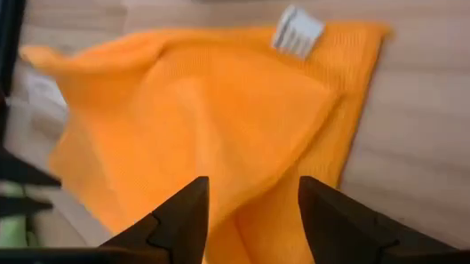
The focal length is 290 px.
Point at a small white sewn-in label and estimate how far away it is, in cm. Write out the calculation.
Position in the image: (298, 30)
Edge pixels: (278, 23), (315, 42)
Apparent size = √((315 − 278)² + (42 − 23)²) = 42 px
Physical size ≈ 2.2 cm
Depth = focal length × physical size / apparent size = 290 × 2.2 / 42 = 15.2 cm
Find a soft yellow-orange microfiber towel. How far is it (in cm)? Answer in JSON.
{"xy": [215, 117], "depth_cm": 17.5}
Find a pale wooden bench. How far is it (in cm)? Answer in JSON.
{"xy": [447, 128], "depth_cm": 11.7}
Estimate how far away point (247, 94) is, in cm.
17.5
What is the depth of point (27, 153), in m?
0.418
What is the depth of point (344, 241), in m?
0.075
